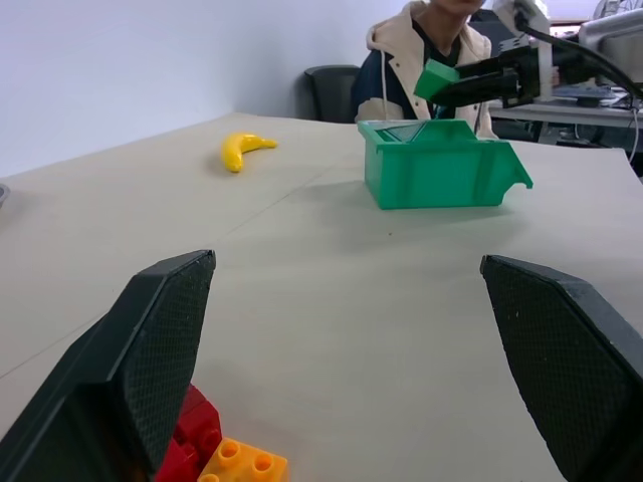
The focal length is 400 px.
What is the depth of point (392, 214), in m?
0.449
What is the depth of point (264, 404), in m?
0.219
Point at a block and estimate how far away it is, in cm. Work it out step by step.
Location: (235, 462)
Edge pixels: (210, 459), (286, 459)
Size in pixels = 286 - 210 = 76 px
True size ≈ 3.2 cm
Depth = focal length × true size / size in pixels = 400 × 3.2 / 76 = 16.8 cm
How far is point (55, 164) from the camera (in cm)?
60.4
